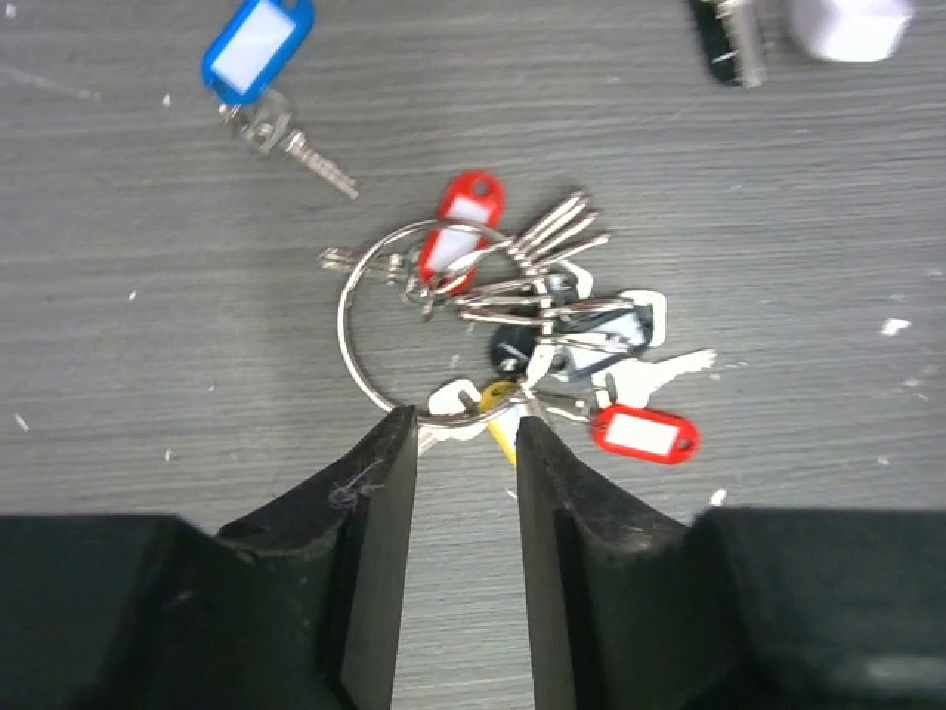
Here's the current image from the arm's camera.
What would the coordinates of the red tag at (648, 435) be in the camera's reference frame (x right, y down, z forward), in cm? -> [7.5, 3.4, 24.8]
